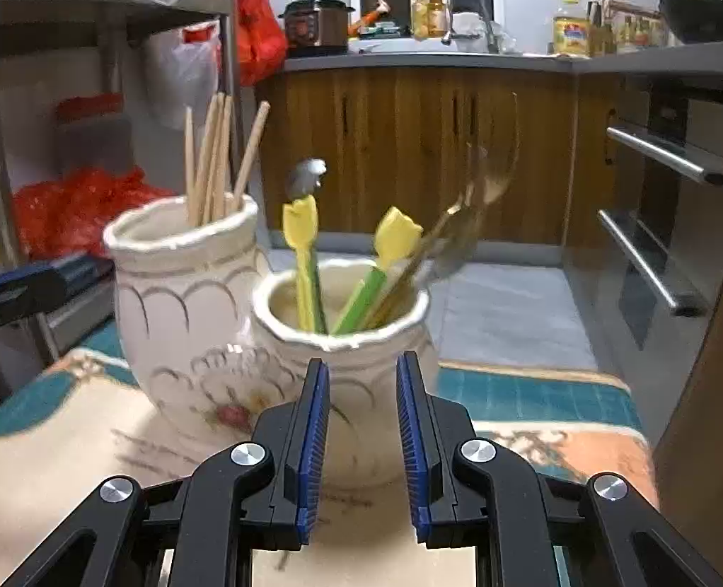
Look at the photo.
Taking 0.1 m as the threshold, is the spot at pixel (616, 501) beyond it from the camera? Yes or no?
No

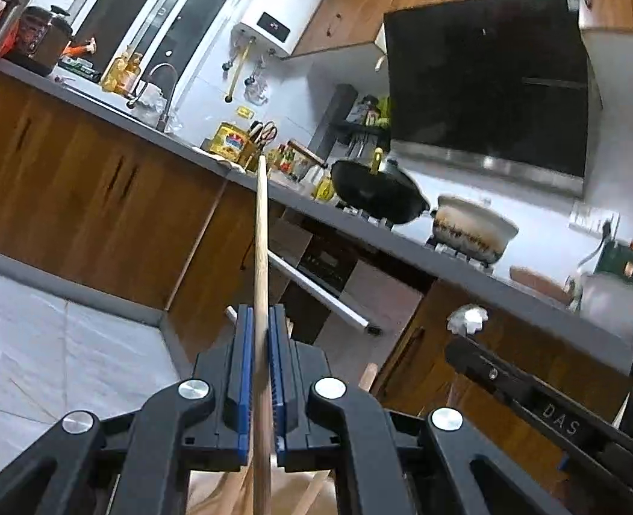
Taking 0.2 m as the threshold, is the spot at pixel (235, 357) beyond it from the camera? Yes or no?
No

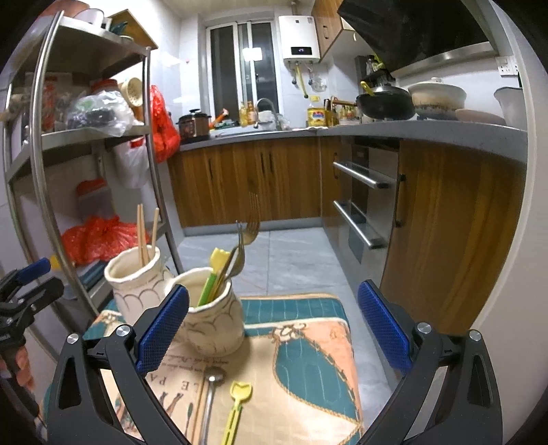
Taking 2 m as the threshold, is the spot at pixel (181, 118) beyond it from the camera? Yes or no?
No

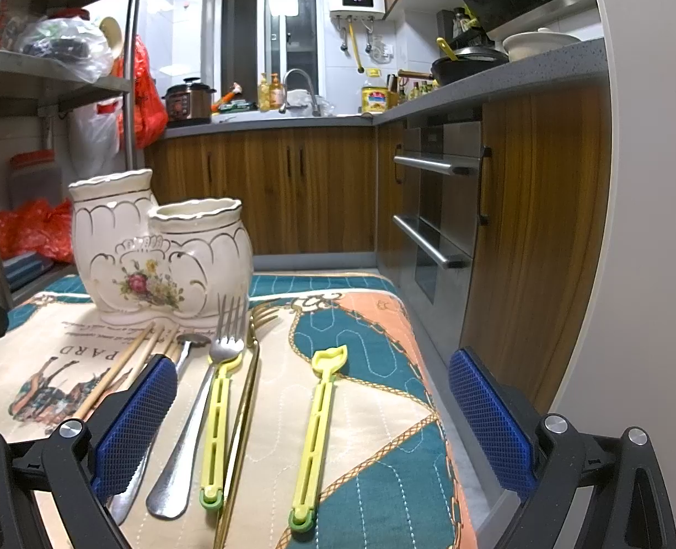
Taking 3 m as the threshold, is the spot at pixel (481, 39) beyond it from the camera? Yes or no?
No

